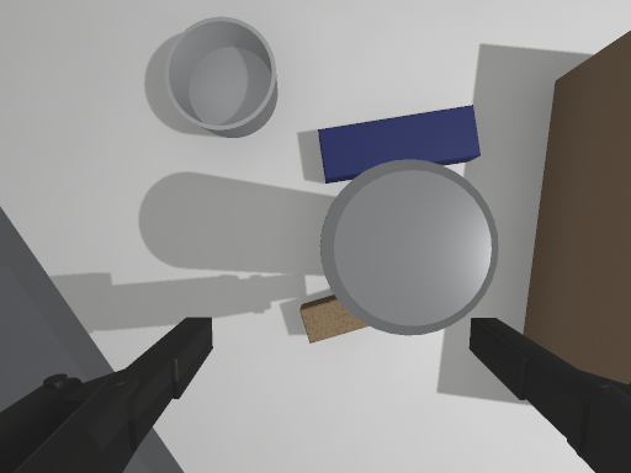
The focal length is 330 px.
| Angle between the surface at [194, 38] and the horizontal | 83° |
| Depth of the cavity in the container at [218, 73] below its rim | 2.3cm |
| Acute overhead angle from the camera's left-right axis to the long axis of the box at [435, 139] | 8° |
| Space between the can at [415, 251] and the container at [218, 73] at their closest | 7.6cm |
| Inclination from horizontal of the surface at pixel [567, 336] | 90° |
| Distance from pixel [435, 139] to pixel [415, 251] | 13.8cm |
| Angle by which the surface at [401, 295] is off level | 0° |
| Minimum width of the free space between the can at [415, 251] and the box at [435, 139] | 1.6cm |
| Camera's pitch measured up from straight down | 2° |
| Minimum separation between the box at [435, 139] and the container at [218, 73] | 3.4cm |
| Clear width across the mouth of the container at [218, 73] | 6.4cm |
